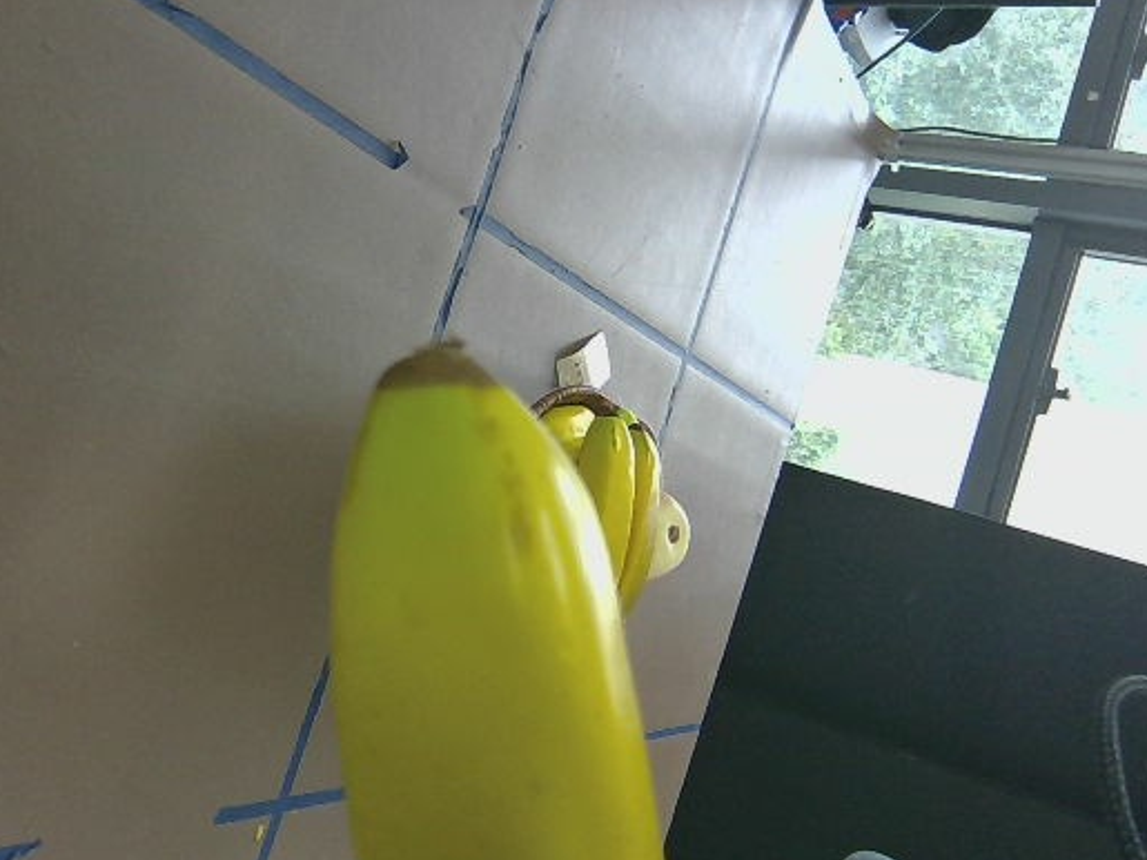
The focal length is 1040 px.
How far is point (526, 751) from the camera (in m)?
0.135
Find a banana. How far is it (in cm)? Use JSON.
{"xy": [484, 691], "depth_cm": 13.4}
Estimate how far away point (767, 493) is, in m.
1.301
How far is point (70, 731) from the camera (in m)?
0.503
